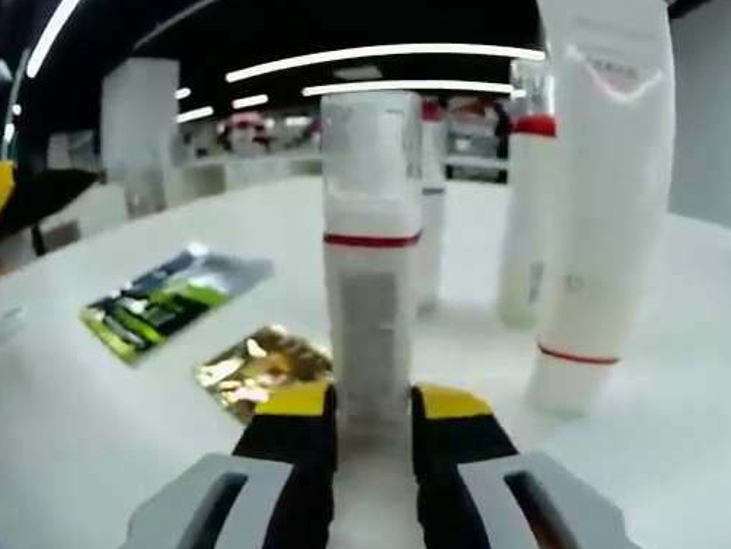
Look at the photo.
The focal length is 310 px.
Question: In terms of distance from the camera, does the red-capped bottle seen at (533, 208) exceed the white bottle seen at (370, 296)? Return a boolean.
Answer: true

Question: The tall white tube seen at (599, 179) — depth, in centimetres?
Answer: From where the picture was taken, the tall white tube seen at (599, 179) is about 7.8 cm away.

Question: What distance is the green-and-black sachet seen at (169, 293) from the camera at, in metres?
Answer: The distance between the lens and the green-and-black sachet seen at (169, 293) is 0.227 m.

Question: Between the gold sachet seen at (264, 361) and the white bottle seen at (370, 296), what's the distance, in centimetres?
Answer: From the gold sachet seen at (264, 361) to the white bottle seen at (370, 296) it is 10.7 cm.

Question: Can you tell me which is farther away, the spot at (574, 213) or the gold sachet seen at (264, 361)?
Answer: As for the spot at (574, 213) and the gold sachet seen at (264, 361), the farther away is the gold sachet seen at (264, 361).

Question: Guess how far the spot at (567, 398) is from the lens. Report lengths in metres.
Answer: In camera coordinates, the spot at (567, 398) has a depth of 0.109 m.

